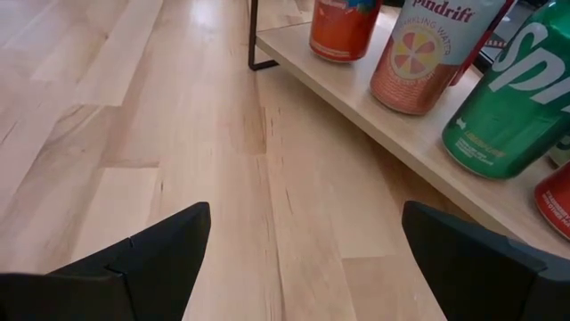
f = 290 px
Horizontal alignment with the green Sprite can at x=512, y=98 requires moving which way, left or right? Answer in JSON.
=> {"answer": "right"}
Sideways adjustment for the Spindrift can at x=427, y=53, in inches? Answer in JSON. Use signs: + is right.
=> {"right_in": 4}
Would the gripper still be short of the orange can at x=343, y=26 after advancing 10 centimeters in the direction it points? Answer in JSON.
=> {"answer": true}
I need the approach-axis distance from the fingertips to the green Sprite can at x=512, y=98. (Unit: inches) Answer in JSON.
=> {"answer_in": 4}
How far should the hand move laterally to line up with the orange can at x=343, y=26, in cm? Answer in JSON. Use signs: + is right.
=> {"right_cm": 5}
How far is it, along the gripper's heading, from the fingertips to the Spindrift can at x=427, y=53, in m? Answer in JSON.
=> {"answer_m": 0.15}
